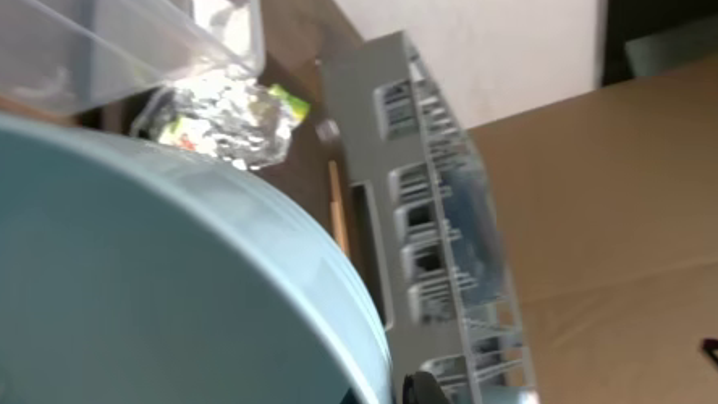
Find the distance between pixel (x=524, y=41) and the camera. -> 90.6 cm
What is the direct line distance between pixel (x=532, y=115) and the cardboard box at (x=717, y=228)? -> 43.8 cm
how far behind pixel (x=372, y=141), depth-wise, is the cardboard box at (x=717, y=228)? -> 41.1 cm
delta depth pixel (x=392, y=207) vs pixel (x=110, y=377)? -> 38.8 cm
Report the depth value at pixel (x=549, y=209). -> 110.2 cm
